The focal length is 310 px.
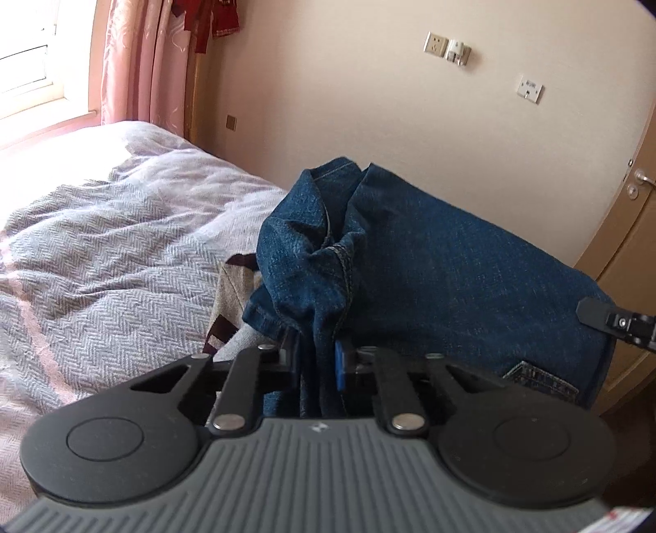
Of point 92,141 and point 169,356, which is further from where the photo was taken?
point 92,141

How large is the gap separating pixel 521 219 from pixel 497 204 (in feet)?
0.41

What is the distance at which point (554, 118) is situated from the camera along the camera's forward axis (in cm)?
82.8

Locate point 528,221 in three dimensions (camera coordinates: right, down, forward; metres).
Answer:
(0.870, -0.174, 1.066)

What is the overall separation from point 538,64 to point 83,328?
4.875 ft

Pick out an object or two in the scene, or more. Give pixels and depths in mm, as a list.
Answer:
- grey-and-pink herringbone quilt [103,246]: 399 mm

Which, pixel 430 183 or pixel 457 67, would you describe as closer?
pixel 457 67

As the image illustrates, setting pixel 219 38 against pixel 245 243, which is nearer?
pixel 245 243

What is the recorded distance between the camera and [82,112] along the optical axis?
102.5 cm

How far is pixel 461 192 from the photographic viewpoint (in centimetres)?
119.7

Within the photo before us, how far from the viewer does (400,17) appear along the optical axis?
94.0 cm

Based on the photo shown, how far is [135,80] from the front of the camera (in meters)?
1.17

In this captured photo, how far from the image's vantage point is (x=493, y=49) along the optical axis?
83.8 cm

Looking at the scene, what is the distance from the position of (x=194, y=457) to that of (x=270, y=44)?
5.461 feet

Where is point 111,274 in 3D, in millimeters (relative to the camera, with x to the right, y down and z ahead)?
(-301, 17, 368)

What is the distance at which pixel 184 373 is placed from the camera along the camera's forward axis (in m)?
0.09

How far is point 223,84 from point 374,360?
1865mm

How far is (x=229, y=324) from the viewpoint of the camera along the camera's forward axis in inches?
11.05
